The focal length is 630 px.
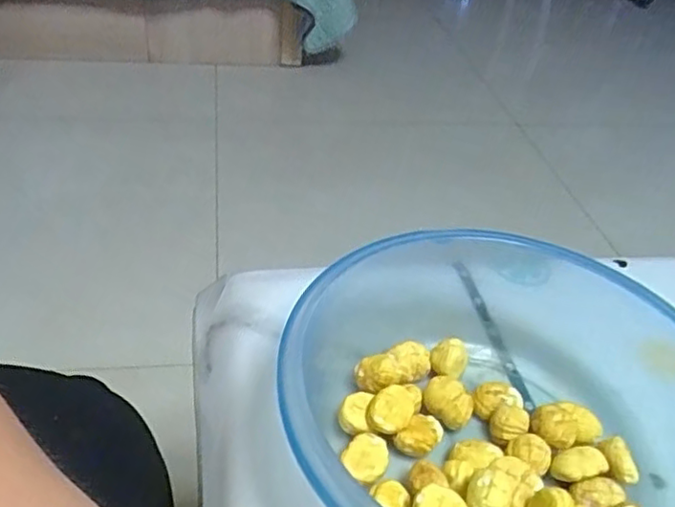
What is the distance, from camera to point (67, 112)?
168.6cm

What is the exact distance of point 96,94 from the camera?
1721mm

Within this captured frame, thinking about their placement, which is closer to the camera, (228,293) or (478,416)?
(478,416)

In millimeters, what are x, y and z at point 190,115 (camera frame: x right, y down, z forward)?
(-406, -381, 1742)

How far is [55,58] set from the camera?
171.6 cm

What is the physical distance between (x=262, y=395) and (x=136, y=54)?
1650 mm

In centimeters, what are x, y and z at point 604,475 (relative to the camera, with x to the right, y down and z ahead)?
(14.0, 11.7, 33.3)

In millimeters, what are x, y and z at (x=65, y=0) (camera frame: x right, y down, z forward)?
(-727, -675, 1682)

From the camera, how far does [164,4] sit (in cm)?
173.9

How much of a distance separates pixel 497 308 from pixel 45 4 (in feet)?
5.43

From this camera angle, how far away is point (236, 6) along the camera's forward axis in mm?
1813

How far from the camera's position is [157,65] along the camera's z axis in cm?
180.3

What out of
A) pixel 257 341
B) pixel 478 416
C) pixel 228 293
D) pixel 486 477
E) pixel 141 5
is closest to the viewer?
pixel 486 477

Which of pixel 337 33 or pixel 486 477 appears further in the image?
pixel 337 33

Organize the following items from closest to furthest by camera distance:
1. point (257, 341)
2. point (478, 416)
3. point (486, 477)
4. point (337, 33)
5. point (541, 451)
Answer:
point (486, 477), point (541, 451), point (478, 416), point (257, 341), point (337, 33)

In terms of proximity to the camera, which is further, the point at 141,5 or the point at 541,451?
the point at 141,5

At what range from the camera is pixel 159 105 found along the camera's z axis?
174.0 centimetres

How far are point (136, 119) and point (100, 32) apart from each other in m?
0.26

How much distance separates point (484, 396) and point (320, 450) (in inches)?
5.56

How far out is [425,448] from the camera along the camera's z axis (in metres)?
0.34

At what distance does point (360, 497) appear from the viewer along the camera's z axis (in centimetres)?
24.3

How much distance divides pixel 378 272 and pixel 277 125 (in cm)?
139.0

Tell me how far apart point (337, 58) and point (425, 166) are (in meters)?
0.51
